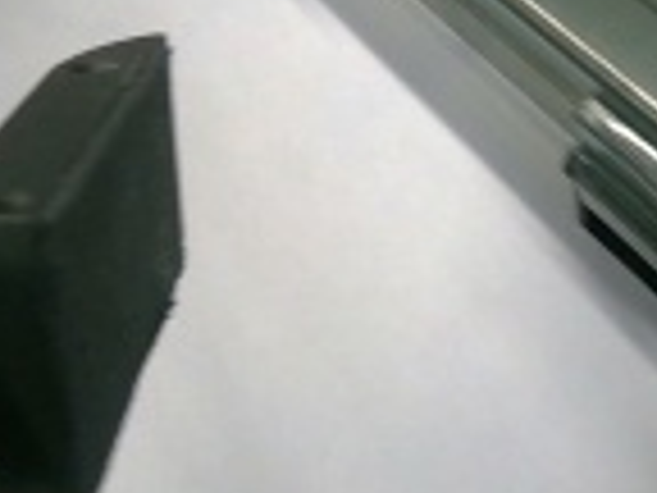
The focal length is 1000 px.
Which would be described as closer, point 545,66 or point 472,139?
point 545,66

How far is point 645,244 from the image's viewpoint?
0.14 m

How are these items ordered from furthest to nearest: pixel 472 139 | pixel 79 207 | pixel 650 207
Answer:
pixel 472 139 > pixel 650 207 > pixel 79 207

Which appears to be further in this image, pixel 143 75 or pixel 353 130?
pixel 353 130

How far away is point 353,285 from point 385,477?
3.5 cm

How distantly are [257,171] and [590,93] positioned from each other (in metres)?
0.08

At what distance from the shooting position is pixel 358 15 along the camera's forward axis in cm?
20.7

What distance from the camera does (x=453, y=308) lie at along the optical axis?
175 millimetres

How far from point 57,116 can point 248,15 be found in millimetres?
139

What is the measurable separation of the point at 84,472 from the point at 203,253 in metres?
0.12

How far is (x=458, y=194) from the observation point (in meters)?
0.18

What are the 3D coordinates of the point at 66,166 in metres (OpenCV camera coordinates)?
(-0.020, -0.006, 0.076)

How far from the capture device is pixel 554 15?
138 millimetres

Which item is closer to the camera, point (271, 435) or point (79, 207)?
point (79, 207)

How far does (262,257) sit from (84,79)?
0.10 m

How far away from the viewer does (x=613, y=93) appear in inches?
5.13

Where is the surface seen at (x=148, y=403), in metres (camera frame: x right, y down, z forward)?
(-0.033, 0.029, 0.191)

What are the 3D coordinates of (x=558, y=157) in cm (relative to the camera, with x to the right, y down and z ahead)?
(4.2, -1.6, 17.8)

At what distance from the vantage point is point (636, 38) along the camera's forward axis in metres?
0.13

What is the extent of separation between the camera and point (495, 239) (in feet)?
0.58

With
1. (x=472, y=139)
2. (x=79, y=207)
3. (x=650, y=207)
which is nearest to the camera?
(x=79, y=207)

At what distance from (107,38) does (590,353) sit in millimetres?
134

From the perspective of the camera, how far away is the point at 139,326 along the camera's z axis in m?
0.09
